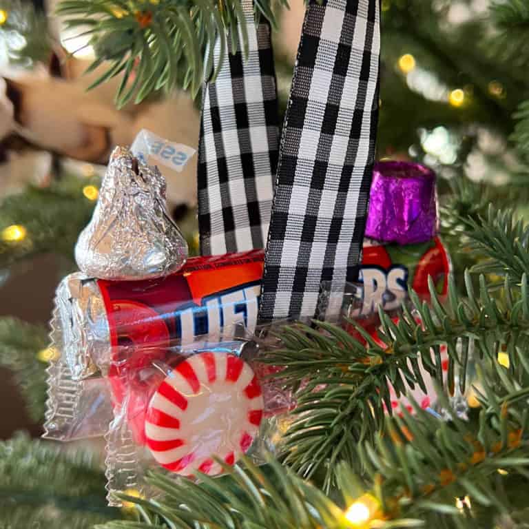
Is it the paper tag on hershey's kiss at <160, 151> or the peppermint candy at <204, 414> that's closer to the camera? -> peppermint candy
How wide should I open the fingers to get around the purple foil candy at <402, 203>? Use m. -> 0.02
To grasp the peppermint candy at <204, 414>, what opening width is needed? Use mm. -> 24
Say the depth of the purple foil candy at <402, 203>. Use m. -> 0.19
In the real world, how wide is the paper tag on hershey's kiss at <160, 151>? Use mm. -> 6
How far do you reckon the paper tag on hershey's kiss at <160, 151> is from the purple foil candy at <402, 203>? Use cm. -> 6
